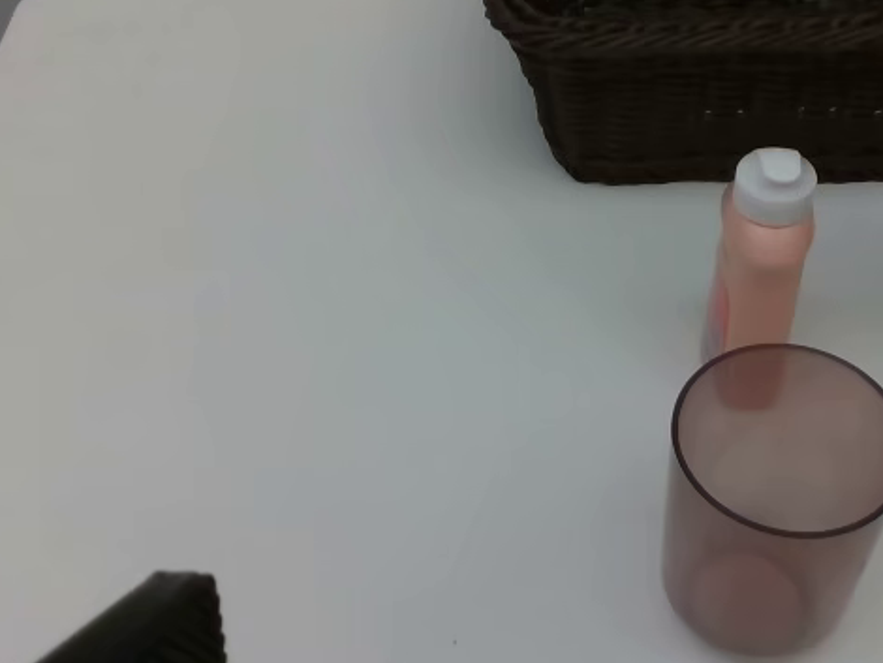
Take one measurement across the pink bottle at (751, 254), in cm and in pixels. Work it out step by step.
Real size: about 3.2 cm
Edge pixels: (719, 250), (804, 262)
Apparent size = sqrt((804 - 719)^2 + (262 - 250)^2) = 86 px
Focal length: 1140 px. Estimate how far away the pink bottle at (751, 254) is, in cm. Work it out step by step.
Distance = focal length * real size / apparent size = 1140 * 3.2 / 86 = 42.4 cm
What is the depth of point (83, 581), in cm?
41.7
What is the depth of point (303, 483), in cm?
44.4
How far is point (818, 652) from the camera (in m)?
0.400
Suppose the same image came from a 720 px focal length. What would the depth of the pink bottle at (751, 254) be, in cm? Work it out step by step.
Distance = focal length * real size / apparent size = 720 * 3.2 / 86 = 26.8 cm
